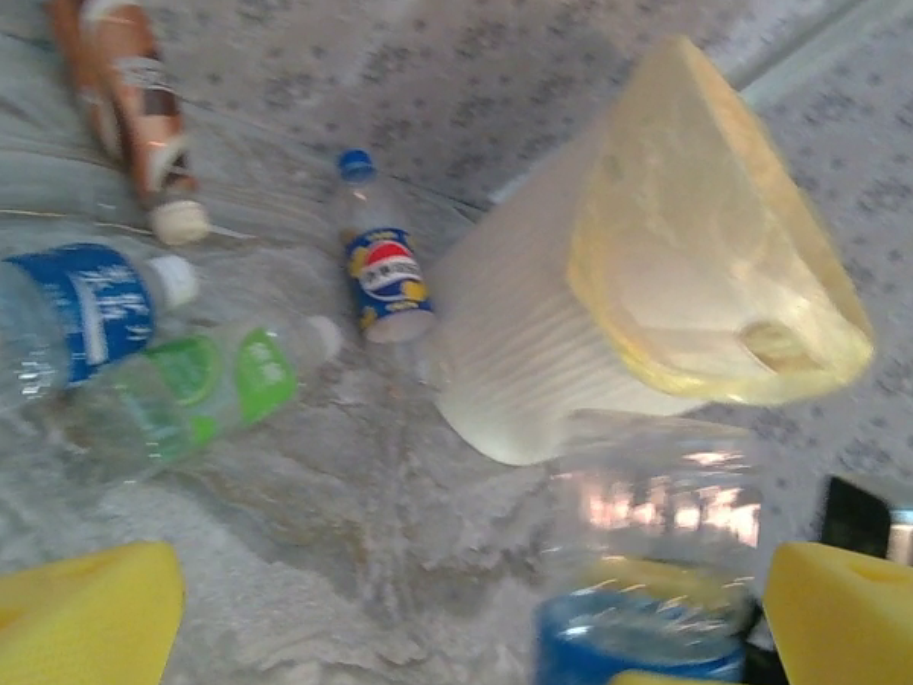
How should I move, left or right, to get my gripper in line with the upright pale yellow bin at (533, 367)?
right
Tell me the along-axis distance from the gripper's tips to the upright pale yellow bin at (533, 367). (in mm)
332 mm
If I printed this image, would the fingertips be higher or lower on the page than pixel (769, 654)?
higher
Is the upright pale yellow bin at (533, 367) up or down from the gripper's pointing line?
down
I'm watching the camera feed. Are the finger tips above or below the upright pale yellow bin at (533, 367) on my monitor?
below
